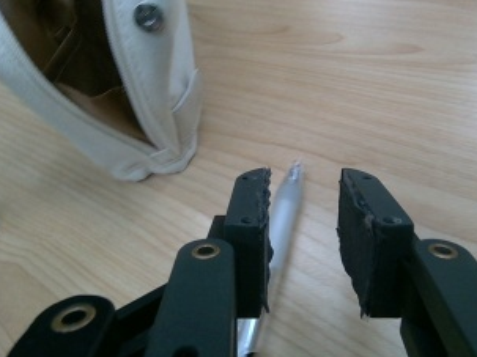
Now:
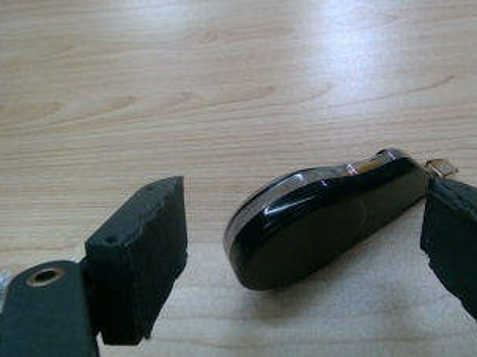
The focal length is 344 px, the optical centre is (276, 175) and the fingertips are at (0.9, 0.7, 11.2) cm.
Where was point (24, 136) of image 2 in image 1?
[308, 56]
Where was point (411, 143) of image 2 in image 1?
out of view
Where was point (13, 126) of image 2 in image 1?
[299, 46]
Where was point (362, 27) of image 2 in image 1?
out of view
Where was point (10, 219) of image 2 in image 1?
[295, 123]
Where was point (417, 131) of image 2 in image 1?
out of view
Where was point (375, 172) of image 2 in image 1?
out of view
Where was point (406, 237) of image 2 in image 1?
out of view
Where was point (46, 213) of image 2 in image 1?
[328, 128]
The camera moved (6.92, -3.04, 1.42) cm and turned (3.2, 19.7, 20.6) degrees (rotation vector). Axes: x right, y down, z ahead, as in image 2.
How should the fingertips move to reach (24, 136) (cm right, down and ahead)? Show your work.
Match in image 1: (308, 56)
Lens distortion: small
With the camera's turn undone = (308, 56) rotated by (-3.2, -19.7, -20.6) degrees = (148, 90)
Disparity in x = 148 - 24 = 124 px
Pixels from centre = 148 - 276 = -128 px
Depth = (focal length · move right - pixels from centre · move ahead) / disparity = (344 · 6.92 - (-128) · 1.42) / 124 = (2380.48 - (-181.76)) / 124 = 2562.24 / 124 = 20.7 cm
Right of the camera ≈ -15.4 cm
Down from the camera ≈ -2.4 cm
Offset = (right, down, depth) - fingertips = (-15.4, -2.4, 20.7) - (0.9, 0.7, 11.2) = (-16.3, -3.1, 9.5) cm
Between the fingers? no
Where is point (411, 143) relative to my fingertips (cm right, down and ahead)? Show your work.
Match in image 1: out of view, so can't triangulate
Estimated depth ≈ 16.3 cm
Right of the camera = (x - centre x) · depth / focal length = (411 - 276) · 16.3 / 344 = 6.4 cm
Down from the camera = (y - centre y) · depth / focal length = (143 - 175) · 16.3 / 344 = -1.5 cm
Offset = (right, down, depth) - fingertips = (6.4, -1.5, 16.3) - (0.9, 0.7, 11.2) = (5.5, -2.2, 5.1) cm
Between the fingers? no
